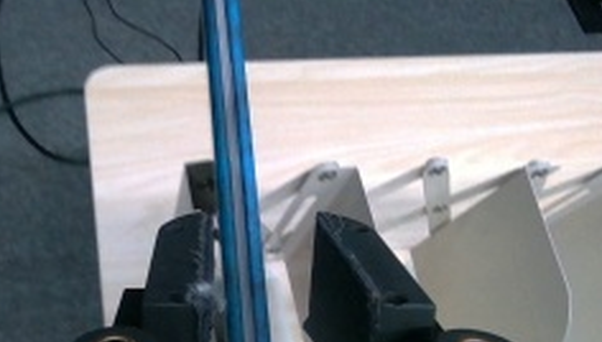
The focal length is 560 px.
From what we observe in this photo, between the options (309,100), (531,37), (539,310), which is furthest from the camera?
(531,37)

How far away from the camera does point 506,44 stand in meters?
1.664

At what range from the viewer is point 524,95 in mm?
576

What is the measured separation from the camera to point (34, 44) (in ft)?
4.020

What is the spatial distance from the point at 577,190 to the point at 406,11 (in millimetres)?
1331

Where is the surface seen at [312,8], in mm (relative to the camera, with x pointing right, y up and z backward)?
(21, 426, -1533)

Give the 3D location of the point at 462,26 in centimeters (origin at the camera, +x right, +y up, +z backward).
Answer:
(43.3, 39.2, -165.4)

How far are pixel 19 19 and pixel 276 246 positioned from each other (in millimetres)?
1165

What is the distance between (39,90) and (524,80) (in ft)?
3.238

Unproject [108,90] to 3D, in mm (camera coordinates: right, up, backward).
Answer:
(-160, 67, -447)

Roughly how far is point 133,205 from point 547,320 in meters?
0.276

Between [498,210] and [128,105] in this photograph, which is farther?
[128,105]

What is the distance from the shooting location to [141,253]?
1.270 ft

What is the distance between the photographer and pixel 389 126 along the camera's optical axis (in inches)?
20.13

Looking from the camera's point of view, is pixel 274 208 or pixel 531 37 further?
pixel 531 37

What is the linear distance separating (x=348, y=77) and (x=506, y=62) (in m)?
0.171

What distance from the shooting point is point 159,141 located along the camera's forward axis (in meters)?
0.437

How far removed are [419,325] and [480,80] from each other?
20.76 inches

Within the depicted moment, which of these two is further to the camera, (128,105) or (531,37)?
(531,37)

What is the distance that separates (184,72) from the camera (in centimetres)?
47.7

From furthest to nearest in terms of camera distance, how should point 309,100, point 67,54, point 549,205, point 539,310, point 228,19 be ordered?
point 67,54
point 309,100
point 549,205
point 539,310
point 228,19

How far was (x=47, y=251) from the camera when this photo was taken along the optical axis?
100.4 centimetres

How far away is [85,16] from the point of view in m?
1.306
